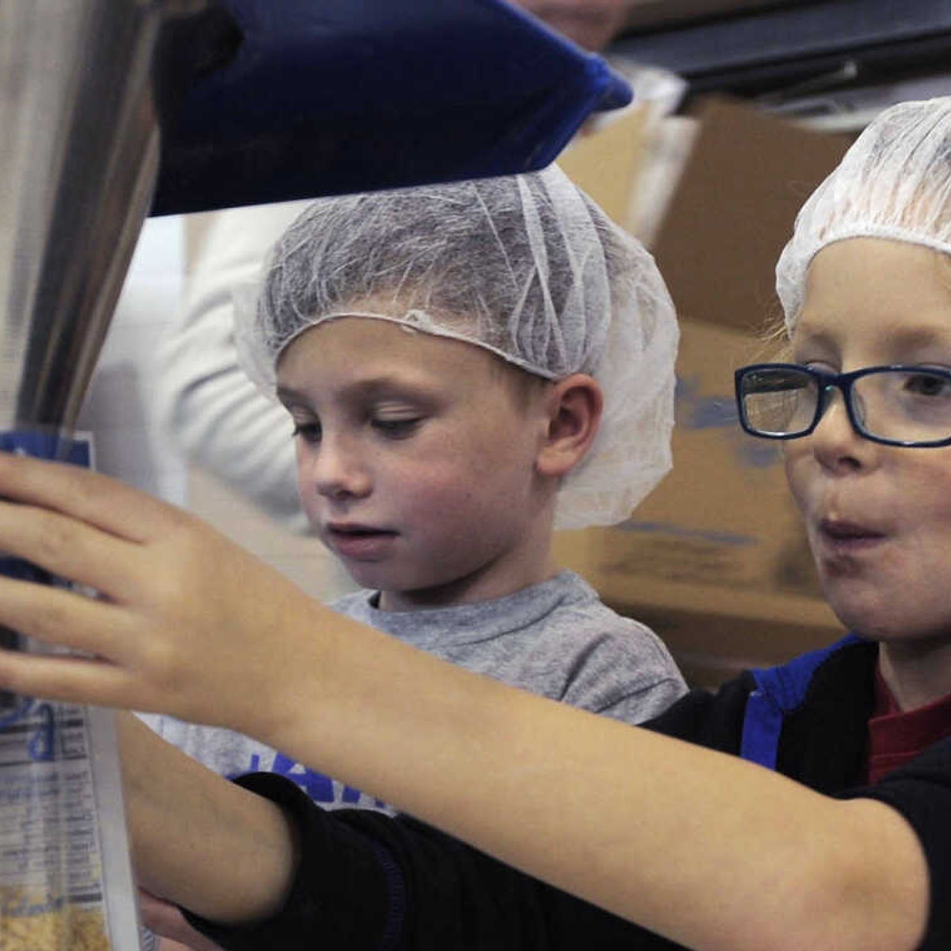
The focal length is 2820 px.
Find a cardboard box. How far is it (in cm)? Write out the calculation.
Position in the image: (719, 470)
Opposite edges: (702, 678), (748, 106)
Span in pixels = sqrt((748 - 702)**2 + (678 - 106)**2) = 574 px
Real span ~ 38.3 cm
Distance from the camera = focal length * real span / span in pixels = 2820 * 38.3 / 574 = 188.2 cm
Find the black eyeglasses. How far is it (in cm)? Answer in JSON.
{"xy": [881, 400], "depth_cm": 106.6}
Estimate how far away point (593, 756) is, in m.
0.877
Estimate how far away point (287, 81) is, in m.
0.852
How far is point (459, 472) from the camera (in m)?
1.305
